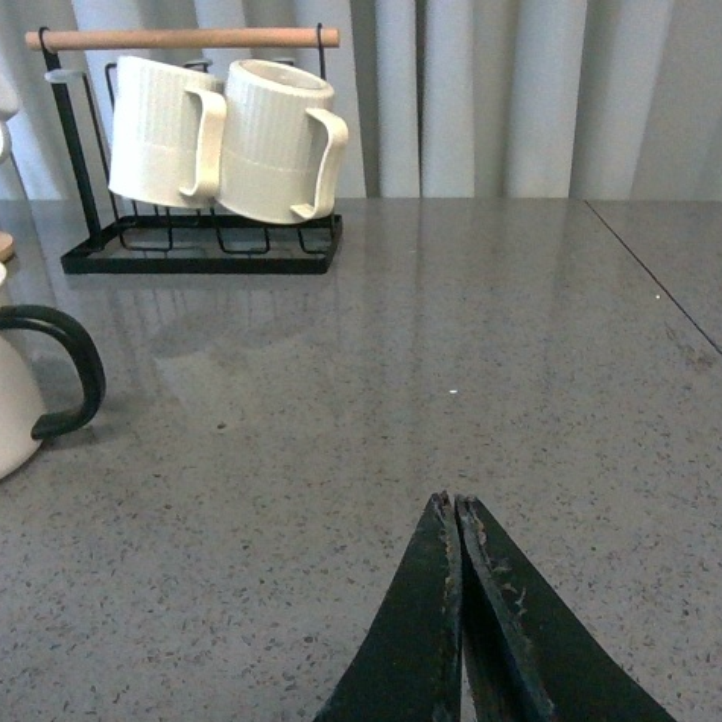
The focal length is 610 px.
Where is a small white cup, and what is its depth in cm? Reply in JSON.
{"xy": [171, 107], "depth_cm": 42.8}
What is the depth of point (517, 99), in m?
0.670
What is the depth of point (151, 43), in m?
0.474
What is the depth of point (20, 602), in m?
0.219
